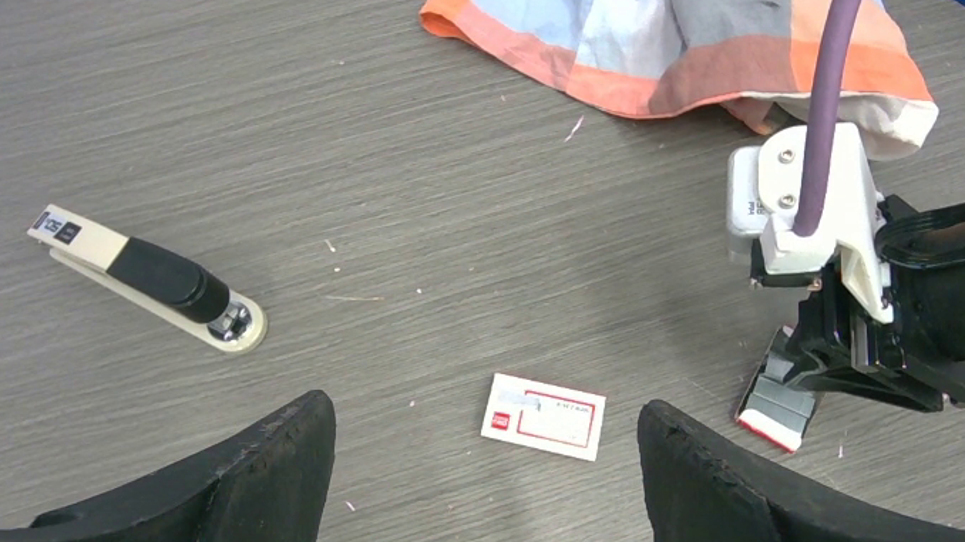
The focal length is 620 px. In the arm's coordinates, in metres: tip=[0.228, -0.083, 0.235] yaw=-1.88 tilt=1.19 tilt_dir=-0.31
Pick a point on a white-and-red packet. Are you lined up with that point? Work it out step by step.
White-and-red packet: at (544, 417)
Going straight down, the gripper lands at: (485, 484)
Error right in the image ≈ 0.034 m
Error up in the image ≈ 0.037 m
Image right, in the arm's axes = (cos(yaw), sin(yaw)) = (cos(-1.88), sin(-1.88)) = (-0.304, -0.953)
Image up, in the arm's axes = (-sin(yaw), cos(yaw)) = (0.953, -0.304)
Move = error right · image right + error up · image up = 0.034 · (-0.304, -0.953) + 0.037 · (0.953, -0.304) = (0.025, -0.044) m
Goal = tip + move = (0.228, -0.083) + (0.025, -0.044) = (0.253, -0.127) m
Length of the move = √(0.025² + (-0.044)²) = 0.051 m
Lined up (within 0.02 m)? 0.051 ≥ 0.02, so no
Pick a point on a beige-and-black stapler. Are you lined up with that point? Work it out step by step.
Beige-and-black stapler: at (147, 273)
Going straight down, the gripper lands at: (485, 484)
Error right in the image ≈ -0.182 m
Error up in the image ≈ 0.104 m
Image right, in the arm's axes = (cos(yaw), sin(yaw)) = (cos(-1.88), sin(-1.88)) = (-0.304, -0.953)
Image up, in the arm's axes = (-sin(yaw), cos(yaw)) = (0.953, -0.304)
Move = error right · image right + error up · image up = -0.182 · (-0.304, -0.953) + 0.104 · (0.953, -0.304) = (0.154, 0.142) m
Goal = tip + move = (0.228, -0.083) + (0.154, 0.142) = (0.382, 0.059) m
Length of the move = √(0.154² + 0.142²) = 0.209 m
Lined up (within 0.02 m)? 0.209 ≥ 0.02, so no
